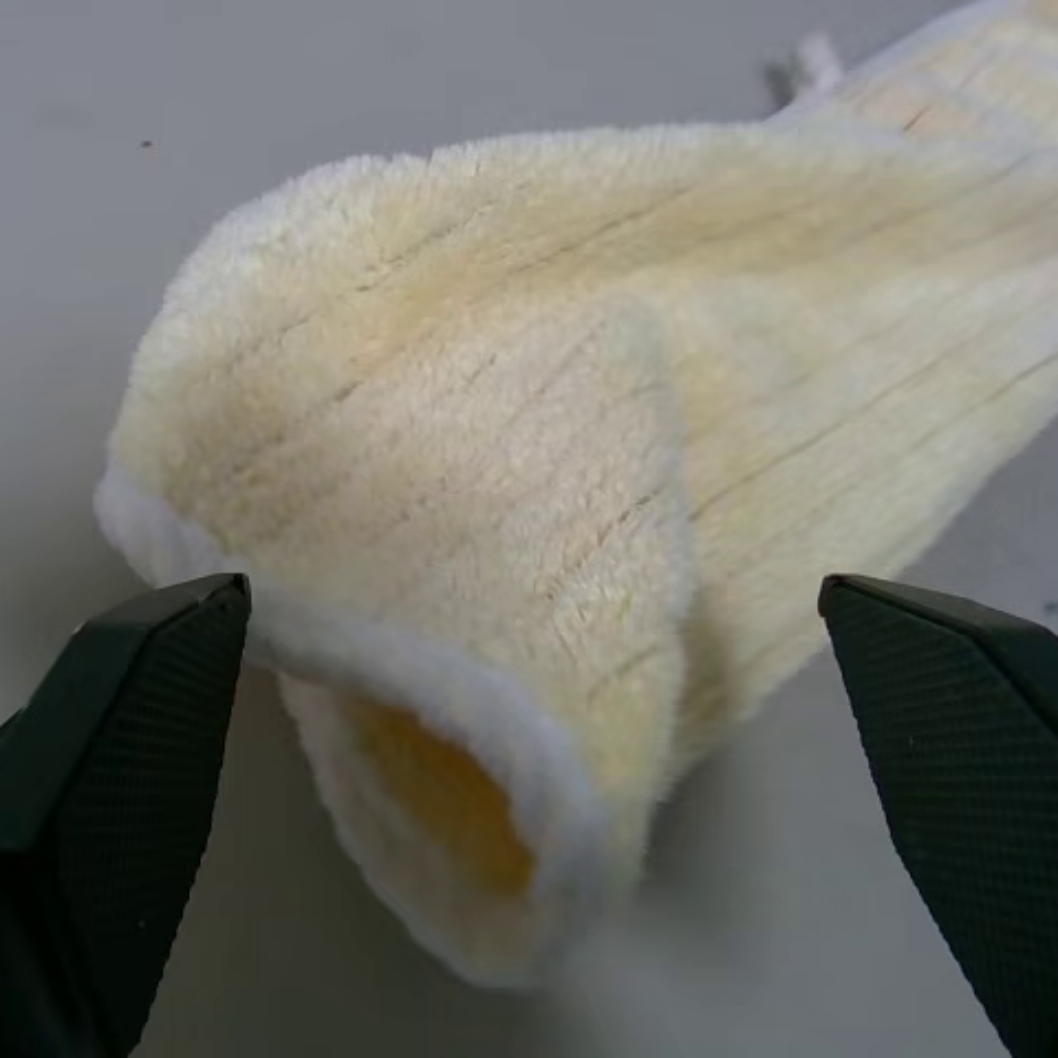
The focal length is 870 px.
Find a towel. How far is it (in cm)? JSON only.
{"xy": [536, 419], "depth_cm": 11.6}
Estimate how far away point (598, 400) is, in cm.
12.0
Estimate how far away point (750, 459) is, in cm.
13.2
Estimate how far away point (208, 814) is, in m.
0.087
